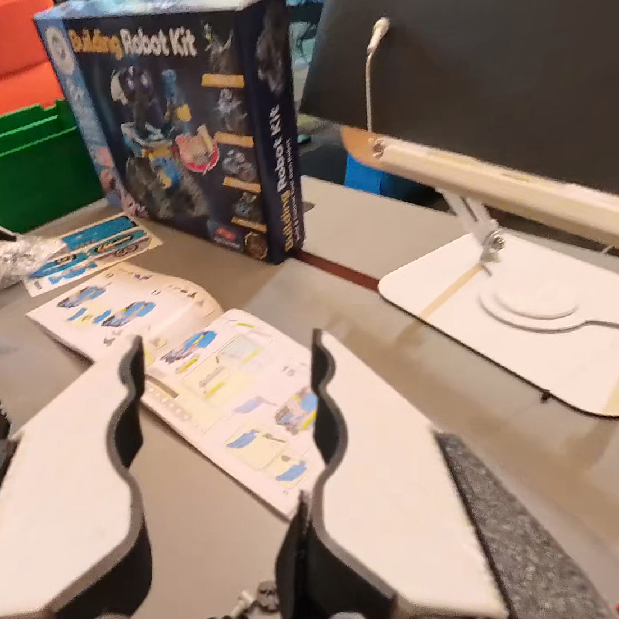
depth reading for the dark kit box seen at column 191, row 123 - 18.1 inches
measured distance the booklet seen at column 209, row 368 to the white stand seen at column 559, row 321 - 11.2 inches
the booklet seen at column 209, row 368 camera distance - 14.1 inches
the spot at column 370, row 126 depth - 14.4 inches
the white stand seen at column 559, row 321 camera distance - 15.9 inches
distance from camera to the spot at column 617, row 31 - 10.9 inches
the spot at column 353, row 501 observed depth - 3.0 inches
